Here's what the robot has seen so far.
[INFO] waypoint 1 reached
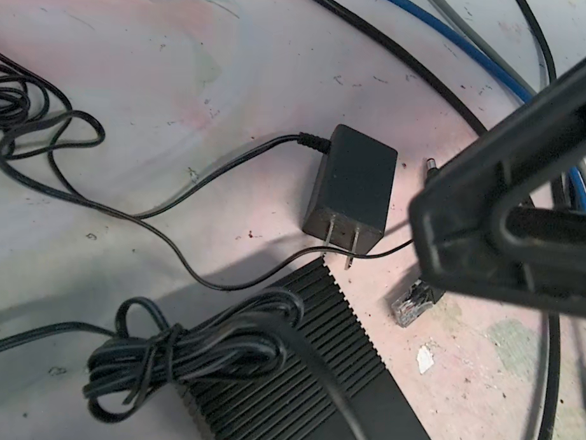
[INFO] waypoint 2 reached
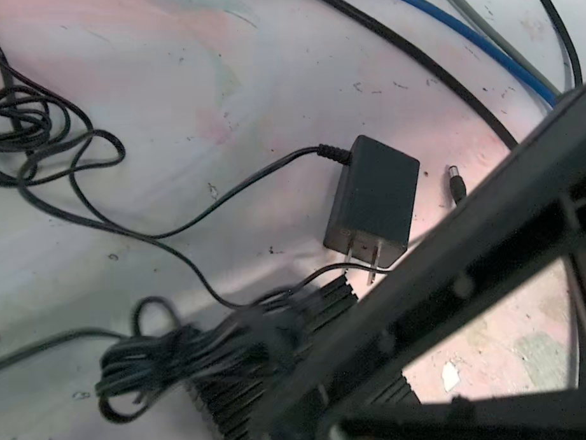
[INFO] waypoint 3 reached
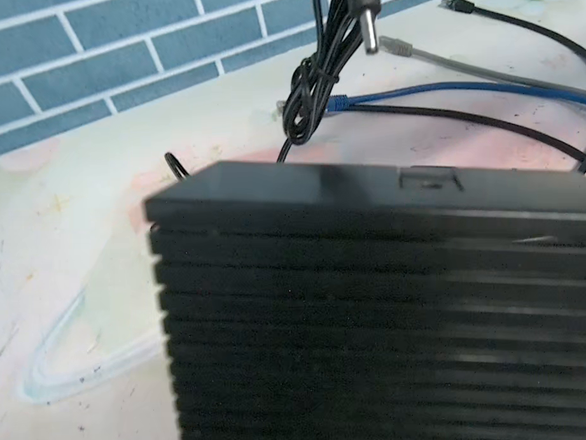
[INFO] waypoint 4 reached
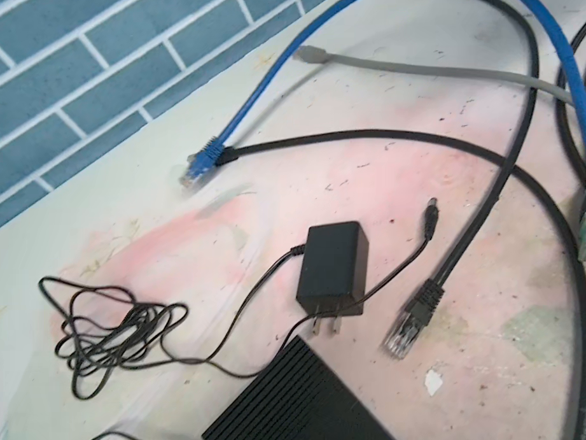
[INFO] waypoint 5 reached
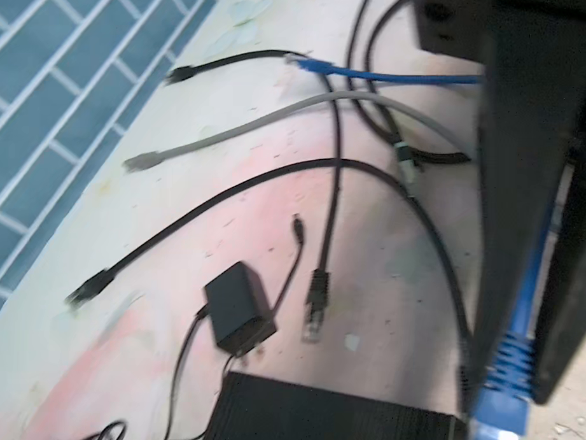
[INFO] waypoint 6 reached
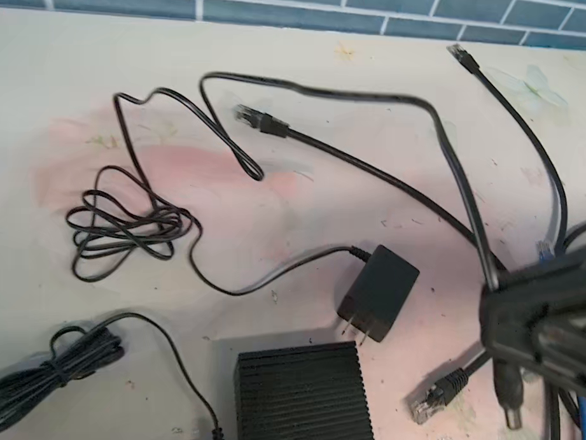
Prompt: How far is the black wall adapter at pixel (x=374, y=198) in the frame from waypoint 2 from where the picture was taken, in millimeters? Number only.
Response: 194

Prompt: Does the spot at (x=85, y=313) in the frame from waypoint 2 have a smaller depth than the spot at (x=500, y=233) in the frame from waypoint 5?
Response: No

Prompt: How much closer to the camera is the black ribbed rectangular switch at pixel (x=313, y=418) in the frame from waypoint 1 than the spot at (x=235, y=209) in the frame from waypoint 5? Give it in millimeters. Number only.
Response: 243

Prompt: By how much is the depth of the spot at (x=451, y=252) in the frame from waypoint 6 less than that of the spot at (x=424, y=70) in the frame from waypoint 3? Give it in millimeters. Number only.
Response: 109

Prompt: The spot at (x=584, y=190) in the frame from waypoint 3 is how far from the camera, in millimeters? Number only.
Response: 55

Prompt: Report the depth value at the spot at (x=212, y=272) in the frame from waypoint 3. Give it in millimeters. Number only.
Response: 59

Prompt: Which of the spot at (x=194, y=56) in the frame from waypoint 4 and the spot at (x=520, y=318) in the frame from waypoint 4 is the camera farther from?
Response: spot at (x=194, y=56) in the frame from waypoint 4

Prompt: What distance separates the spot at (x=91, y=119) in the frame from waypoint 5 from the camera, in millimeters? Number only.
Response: 590

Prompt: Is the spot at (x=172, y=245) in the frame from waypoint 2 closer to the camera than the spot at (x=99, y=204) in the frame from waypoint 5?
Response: Yes

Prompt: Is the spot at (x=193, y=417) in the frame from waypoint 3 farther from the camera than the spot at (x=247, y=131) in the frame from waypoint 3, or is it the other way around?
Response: spot at (x=247, y=131) in the frame from waypoint 3

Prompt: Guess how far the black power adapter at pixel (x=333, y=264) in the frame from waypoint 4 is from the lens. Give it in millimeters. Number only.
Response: 252

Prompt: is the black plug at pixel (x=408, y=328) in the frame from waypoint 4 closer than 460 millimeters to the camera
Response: Yes

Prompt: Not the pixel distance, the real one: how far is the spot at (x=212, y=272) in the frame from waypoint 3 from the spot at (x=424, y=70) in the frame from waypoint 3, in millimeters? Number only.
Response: 439

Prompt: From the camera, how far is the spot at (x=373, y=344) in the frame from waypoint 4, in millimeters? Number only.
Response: 240

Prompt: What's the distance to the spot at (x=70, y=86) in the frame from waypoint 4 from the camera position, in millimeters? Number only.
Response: 492

